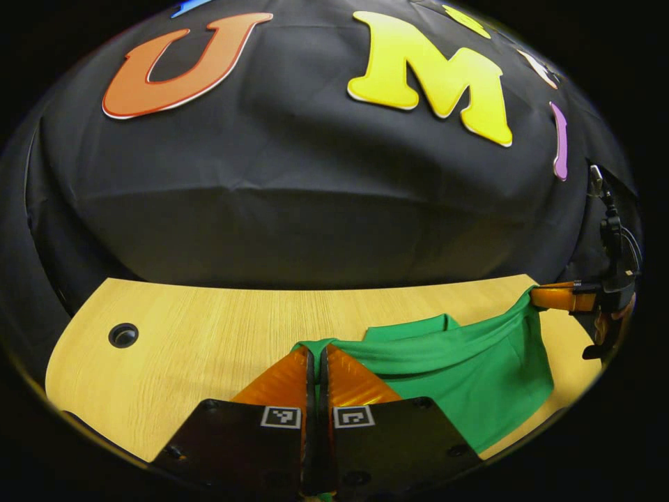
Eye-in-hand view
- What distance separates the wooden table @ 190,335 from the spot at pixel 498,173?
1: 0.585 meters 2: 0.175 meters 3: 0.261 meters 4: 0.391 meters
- 1
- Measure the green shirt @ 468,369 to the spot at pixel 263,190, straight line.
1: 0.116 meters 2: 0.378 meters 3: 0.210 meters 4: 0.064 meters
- 2
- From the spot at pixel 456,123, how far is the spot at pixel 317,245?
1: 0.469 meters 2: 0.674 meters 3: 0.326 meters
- 3
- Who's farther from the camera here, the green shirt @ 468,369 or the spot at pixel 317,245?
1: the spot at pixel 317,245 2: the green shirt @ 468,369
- 1
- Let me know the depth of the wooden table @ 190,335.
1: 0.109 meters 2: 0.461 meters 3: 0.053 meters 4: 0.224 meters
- 4
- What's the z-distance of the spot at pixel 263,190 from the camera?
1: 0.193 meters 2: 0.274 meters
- 2
